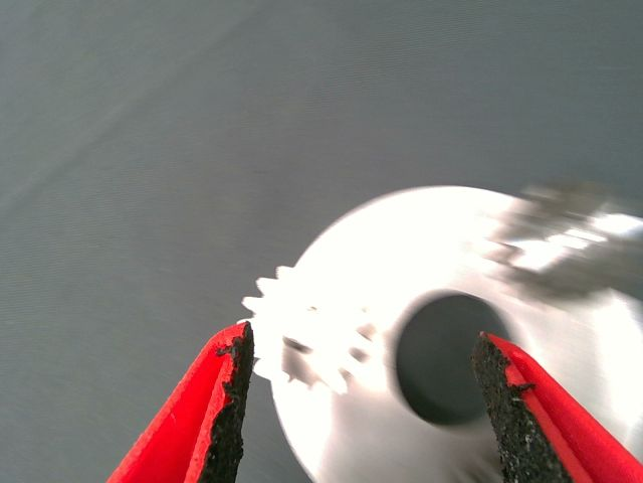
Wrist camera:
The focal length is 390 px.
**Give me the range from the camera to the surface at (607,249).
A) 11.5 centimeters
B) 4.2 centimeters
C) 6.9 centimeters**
A)

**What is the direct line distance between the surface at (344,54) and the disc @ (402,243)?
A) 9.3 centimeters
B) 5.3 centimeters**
A)

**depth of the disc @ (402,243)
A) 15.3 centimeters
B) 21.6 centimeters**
A)

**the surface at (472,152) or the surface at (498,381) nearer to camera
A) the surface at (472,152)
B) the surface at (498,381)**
B)

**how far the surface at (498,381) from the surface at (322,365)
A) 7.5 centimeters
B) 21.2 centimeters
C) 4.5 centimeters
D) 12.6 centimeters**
A)

